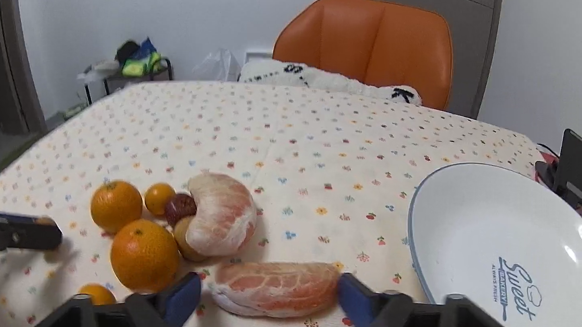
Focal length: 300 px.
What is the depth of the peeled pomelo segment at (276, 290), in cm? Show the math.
Physical span ≈ 2.9 cm
Endpoints: (276, 262), (276, 317)
Apparent span = 317 - 262 = 55 px
Distance from the camera = focal length · physical span / apparent span = 300 · 2.9 / 55 = 15.8 cm
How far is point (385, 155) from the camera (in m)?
0.28
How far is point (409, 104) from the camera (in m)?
0.40
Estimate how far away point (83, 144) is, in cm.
30.9
